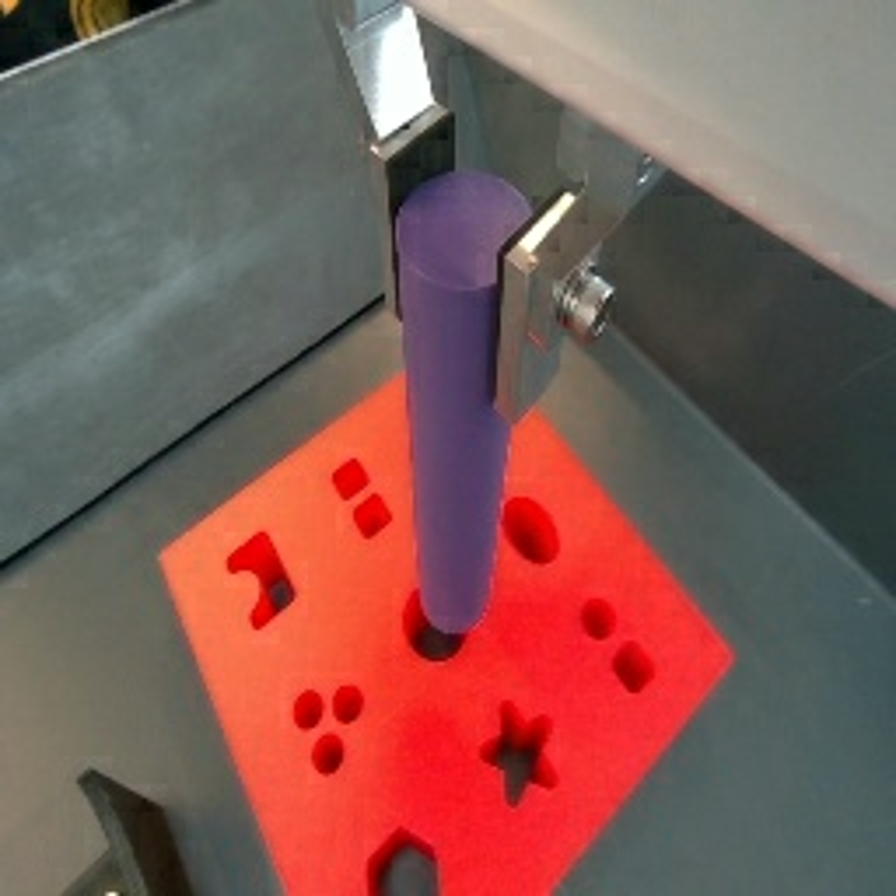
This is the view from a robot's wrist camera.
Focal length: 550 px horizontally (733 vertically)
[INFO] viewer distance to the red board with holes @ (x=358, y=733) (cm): 26.6
